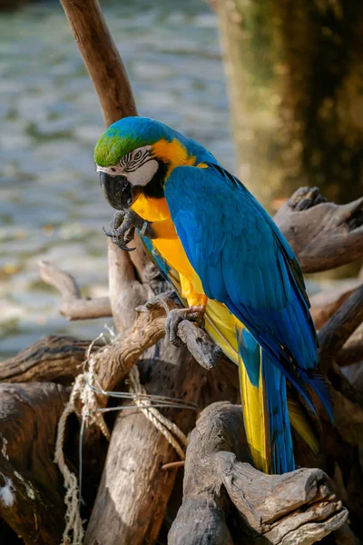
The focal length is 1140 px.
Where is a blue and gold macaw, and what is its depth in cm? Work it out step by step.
Position in the image: (222, 272)
Opposite edges: (135, 117), (315, 450)
Size in the image = √((315 − 135)² + (450 − 117)²) = 379 px
True size ≈ 58.0 cm
Distance from the camera = focal length × true size / size in the image = 1140 × 58.0 / 379 = 174.5 cm
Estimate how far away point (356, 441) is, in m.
2.100
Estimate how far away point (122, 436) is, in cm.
192.2
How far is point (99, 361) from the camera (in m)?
1.928
